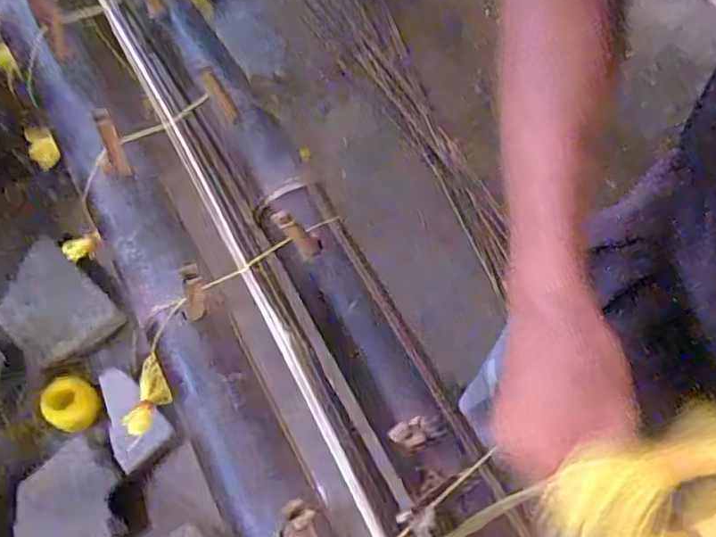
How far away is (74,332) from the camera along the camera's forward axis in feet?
4.53

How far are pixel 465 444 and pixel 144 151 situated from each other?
0.33 m

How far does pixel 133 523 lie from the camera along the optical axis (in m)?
1.21

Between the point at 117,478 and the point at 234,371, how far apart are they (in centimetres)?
96.2

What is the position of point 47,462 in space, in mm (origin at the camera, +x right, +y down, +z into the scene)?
(-630, 391, 1257)

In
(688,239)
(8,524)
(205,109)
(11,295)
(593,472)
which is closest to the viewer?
(593,472)

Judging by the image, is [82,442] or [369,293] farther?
[82,442]

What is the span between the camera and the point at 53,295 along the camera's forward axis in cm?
136.8

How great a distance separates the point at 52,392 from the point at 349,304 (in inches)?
40.60

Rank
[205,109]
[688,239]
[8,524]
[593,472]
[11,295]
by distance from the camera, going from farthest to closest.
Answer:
[11,295] > [8,524] > [205,109] > [688,239] > [593,472]

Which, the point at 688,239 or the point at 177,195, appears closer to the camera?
the point at 688,239

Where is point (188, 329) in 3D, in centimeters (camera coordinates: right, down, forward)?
(-12.0, 4.2, 43.0)

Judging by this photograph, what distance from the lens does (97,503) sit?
47.66 inches

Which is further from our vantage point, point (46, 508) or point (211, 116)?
point (46, 508)

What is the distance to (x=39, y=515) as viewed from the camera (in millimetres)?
1193

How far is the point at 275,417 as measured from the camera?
421 millimetres

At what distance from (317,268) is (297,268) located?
15 mm

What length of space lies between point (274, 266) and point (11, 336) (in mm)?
1133

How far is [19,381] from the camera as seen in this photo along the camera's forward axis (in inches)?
51.44

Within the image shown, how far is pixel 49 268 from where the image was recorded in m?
1.35

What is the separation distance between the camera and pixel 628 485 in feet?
0.74

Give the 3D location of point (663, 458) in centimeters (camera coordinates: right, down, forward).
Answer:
(11.4, 7.0, 22.7)

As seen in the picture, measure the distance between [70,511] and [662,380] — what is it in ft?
3.95
